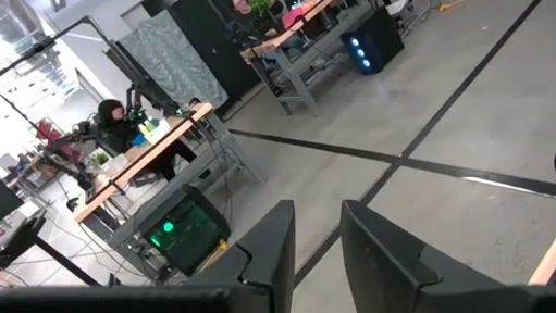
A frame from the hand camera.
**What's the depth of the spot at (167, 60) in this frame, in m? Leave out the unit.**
5.17

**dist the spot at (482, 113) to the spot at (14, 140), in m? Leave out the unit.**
5.03

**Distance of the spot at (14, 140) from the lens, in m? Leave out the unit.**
4.38

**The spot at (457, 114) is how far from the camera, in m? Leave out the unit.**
2.33

